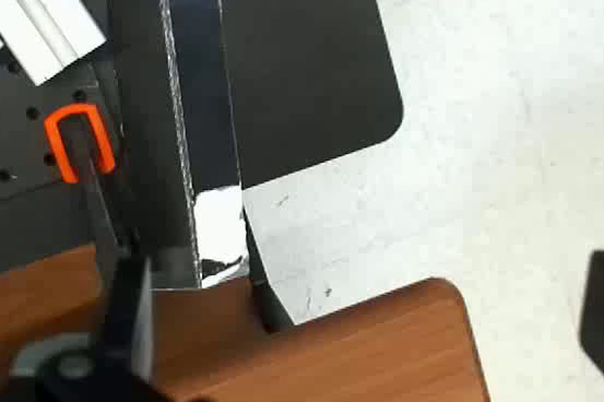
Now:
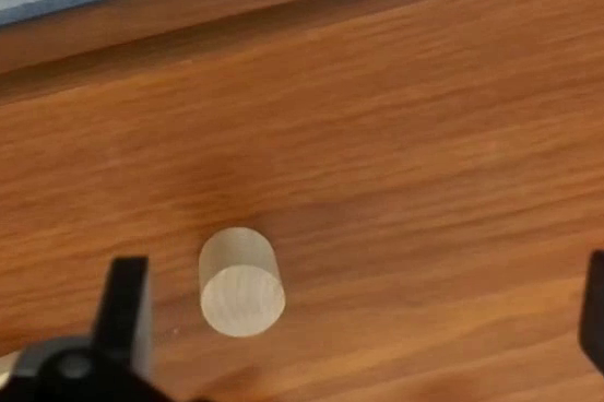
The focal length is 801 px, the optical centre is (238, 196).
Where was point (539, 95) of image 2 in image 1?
out of view
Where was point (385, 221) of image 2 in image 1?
out of view
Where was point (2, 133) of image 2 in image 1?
out of view
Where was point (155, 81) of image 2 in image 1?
out of view
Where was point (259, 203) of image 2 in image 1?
out of view
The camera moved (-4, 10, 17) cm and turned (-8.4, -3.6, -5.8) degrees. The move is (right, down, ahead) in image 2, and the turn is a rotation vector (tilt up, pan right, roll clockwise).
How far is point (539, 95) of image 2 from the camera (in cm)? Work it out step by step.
In image 1: out of view, so can't triangulate
Estimated depth ≈ 28.6 cm
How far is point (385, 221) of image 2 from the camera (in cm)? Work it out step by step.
In image 1: out of view, so can't triangulate
Estimated depth ≈ 30.0 cm
